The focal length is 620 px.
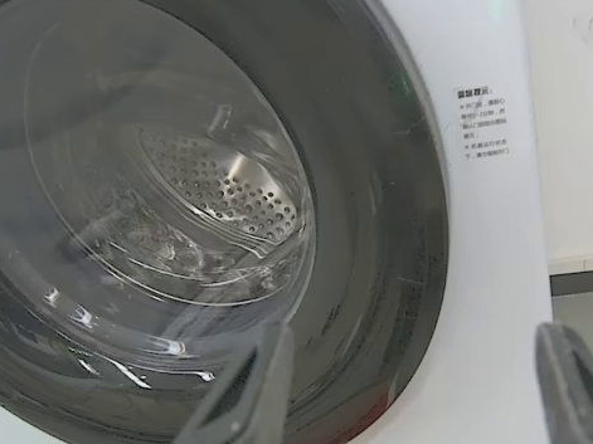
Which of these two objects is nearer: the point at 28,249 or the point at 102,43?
the point at 102,43

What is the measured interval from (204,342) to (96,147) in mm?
191

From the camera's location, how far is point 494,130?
41.5 cm

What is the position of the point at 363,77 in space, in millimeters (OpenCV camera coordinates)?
(39, -82, 370)

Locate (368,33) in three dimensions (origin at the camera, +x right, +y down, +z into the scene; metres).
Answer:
(0.040, -0.104, 0.361)

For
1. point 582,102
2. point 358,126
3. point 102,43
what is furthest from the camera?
point 582,102

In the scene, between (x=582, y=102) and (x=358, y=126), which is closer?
(x=358, y=126)

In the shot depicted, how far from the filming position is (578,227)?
101.5 cm

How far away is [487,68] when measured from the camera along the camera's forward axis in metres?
0.401

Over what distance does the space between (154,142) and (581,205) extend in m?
0.739

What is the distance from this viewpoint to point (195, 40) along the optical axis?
477 millimetres

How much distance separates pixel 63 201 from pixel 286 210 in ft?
0.669

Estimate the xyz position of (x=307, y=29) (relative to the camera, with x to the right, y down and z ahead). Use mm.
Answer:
(7, -108, 373)

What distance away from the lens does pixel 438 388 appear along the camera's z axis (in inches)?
20.22

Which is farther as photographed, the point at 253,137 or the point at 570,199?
the point at 570,199

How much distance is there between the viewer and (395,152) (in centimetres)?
38.3

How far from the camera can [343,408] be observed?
0.483 meters

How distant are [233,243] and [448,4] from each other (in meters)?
0.286

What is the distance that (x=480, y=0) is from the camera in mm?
388

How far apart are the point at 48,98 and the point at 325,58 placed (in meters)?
0.266

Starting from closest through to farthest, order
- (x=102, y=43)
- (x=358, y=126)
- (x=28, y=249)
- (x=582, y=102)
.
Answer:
(x=358, y=126), (x=102, y=43), (x=28, y=249), (x=582, y=102)

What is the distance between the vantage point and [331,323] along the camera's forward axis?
0.470m

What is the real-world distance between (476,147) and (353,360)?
18.1 centimetres
